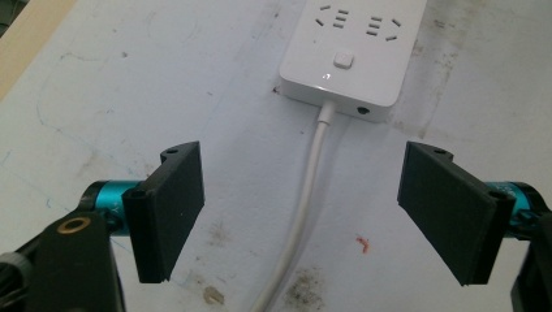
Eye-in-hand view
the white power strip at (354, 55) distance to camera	7.9 inches
